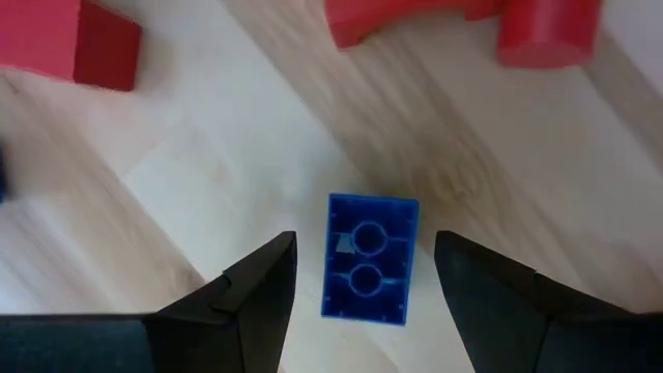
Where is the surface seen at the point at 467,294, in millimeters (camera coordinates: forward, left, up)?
(85, -34, -27)

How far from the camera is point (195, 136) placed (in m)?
0.14

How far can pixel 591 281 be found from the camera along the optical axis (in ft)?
0.45

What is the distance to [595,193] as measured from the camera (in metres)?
0.13

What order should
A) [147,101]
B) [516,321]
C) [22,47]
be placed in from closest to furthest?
[516,321] < [22,47] < [147,101]

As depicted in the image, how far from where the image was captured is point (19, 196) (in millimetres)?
158

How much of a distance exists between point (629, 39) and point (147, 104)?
0.19 meters

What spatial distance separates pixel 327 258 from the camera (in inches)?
4.82

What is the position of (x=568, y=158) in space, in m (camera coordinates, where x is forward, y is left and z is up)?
(0.132, -0.093, 0.013)

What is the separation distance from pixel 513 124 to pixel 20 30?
0.600ft

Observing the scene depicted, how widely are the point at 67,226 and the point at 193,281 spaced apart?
0.07 m

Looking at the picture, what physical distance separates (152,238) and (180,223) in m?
0.02

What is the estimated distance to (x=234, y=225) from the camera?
0.491 ft

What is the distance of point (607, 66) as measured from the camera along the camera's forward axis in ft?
0.41

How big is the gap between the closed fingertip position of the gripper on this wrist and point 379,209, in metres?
0.02

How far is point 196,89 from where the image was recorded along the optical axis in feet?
0.47

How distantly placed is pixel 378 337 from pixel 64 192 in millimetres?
160

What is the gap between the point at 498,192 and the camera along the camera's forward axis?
13.7cm

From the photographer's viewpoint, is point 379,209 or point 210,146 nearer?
point 379,209

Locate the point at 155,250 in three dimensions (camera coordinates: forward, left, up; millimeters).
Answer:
(155, 83, -28)

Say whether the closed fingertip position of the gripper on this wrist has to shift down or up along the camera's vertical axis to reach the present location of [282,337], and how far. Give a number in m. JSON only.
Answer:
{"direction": "down", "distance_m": 0.020}

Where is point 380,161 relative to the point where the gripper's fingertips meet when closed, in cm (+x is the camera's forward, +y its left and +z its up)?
(3.0, -0.9, 3.1)

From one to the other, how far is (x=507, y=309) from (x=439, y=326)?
0.283 ft

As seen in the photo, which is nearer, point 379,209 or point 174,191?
point 379,209

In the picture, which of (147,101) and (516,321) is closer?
(516,321)

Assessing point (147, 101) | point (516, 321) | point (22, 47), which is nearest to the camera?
point (516, 321)

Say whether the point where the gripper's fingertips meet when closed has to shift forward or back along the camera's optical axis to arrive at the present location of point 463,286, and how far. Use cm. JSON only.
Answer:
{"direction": "back", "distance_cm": 2.2}
